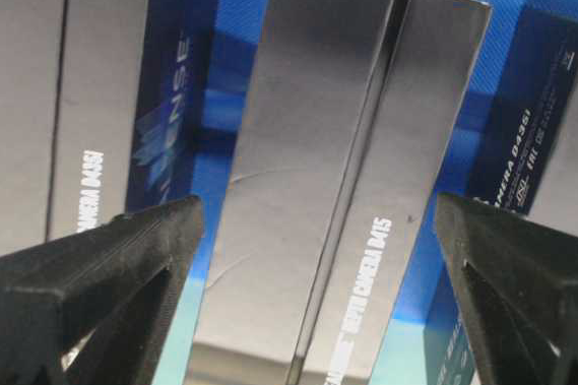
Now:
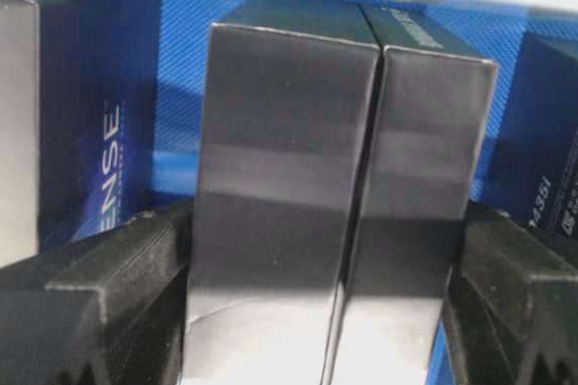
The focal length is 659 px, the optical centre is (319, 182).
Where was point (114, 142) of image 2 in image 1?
[183, 67]
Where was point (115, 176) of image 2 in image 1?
[181, 96]
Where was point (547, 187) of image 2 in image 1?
[527, 117]
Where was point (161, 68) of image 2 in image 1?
[218, 18]
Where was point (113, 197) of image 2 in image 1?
[177, 113]
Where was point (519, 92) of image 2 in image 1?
[513, 55]
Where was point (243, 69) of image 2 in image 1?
out of view
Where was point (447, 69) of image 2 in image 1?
[453, 0]
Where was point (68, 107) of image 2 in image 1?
[161, 23]
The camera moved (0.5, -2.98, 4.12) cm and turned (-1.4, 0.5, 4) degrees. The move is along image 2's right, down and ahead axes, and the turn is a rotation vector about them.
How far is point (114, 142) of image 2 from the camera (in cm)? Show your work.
In image 1: (183, 67)
Lens distortion: small
Corrected for the turn = (183, 67) rotated by (1.4, -0.5, -4) degrees = (168, 60)
Shift in y = 60 - 142 = -82 px
Pixels from centre = 60 - 182 = -122 px
Depth = (focal length * move down - pixels from centre * move ahead) / shift = (659 * (-2.98) - (-122) * 4.12) / (-82) = (-1963.82 - (-502.64)) / (-82) = -1461.18 / (-82) = 17.8 cm
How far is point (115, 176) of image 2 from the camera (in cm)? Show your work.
In image 1: (181, 96)
Lens distortion: small
Corrected for the turn = (181, 96) rotated by (1.4, -0.5, -4) degrees = (168, 90)
Shift in y = 90 - 176 = -86 px
Pixels from centre = 90 - 182 = -92 px
Depth = (focal length * move down - pixels from centre * move ahead) / shift = (659 * (-2.98) - (-92) * 4.12) / (-86) = (-1963.82 - (-379.04)) / (-86) = -1584.78 / (-86) = 18.4 cm
